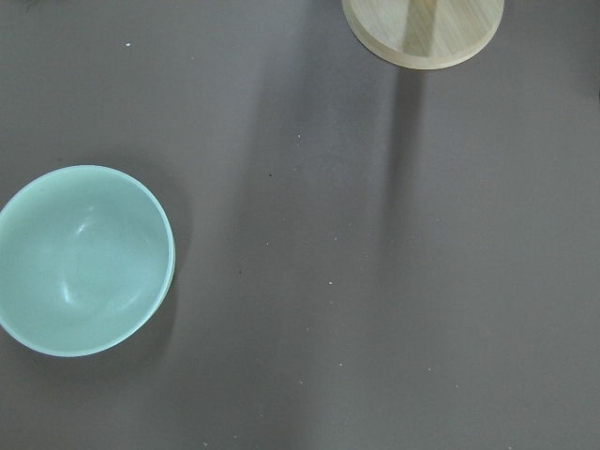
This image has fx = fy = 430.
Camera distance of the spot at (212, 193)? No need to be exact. 0.37 metres
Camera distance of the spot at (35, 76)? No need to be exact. 0.40 metres
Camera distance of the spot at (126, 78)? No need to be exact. 0.40 metres
